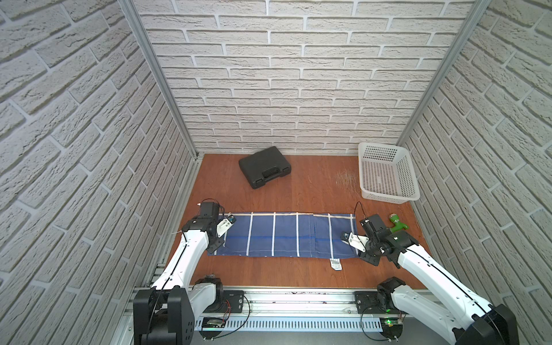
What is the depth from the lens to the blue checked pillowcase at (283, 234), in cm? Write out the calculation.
True span ≈ 19.2 cm
Edge pixels: (283, 212), (283, 256)
Apparent span = 256 - 212 = 44 px
Focal length ≈ 210 px
Depth = focal length * true span / apparent span = 210 * 19.2 / 44 = 91.6 cm
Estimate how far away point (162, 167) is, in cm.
94.1
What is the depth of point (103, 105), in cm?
62.2
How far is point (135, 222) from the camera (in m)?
0.774
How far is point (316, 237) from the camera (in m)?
0.904
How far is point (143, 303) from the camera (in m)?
0.394
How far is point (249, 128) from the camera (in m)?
1.140
